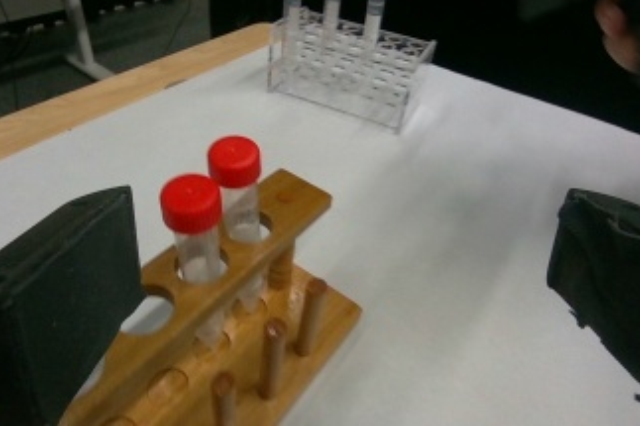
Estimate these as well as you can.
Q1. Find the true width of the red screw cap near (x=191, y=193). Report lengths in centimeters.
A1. Something like 2.0 cm.

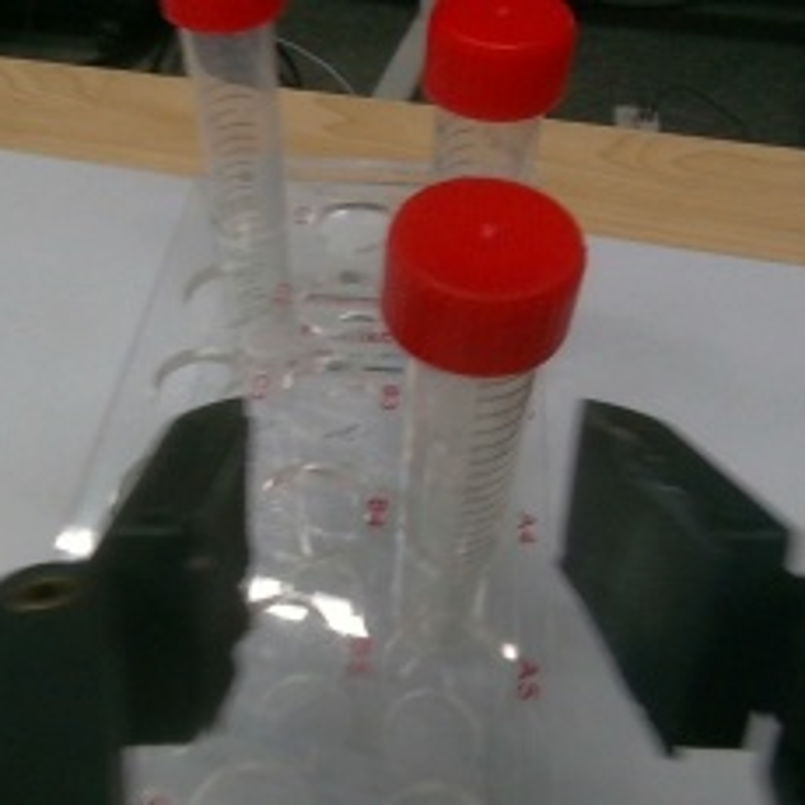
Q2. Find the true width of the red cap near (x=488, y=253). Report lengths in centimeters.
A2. Something like 2.0 cm.

